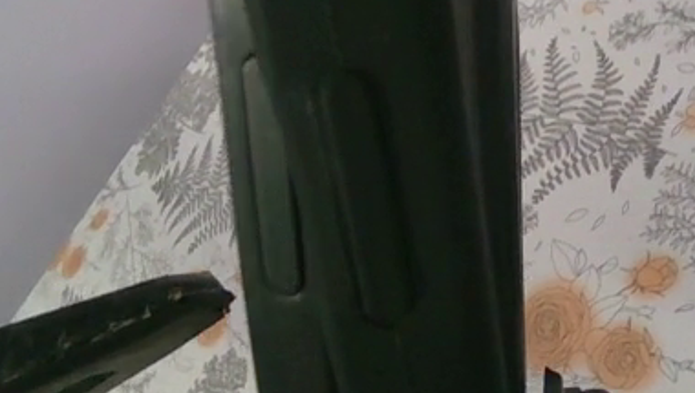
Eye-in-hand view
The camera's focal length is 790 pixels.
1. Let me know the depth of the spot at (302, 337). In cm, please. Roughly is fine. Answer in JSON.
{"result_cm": 7}
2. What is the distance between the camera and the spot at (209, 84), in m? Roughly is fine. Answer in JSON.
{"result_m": 0.69}
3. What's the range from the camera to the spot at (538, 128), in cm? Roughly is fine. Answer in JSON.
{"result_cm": 42}
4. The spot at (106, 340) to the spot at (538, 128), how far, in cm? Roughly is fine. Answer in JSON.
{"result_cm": 35}
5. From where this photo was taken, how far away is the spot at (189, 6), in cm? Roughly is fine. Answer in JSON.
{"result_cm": 77}
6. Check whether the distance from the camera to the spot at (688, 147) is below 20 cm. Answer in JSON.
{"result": false}
